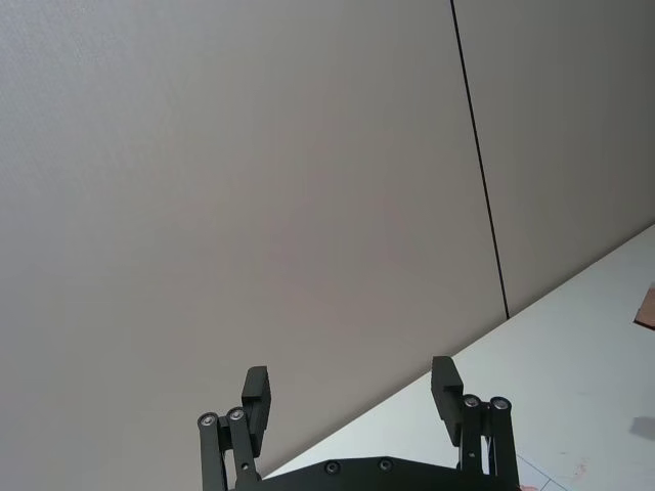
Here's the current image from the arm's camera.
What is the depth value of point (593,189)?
0.545 m.
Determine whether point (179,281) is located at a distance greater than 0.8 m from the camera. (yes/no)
No.
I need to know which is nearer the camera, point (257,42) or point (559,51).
Point (257,42).
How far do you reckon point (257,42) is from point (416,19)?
0.164 m.
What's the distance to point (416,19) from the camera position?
0.388 m.
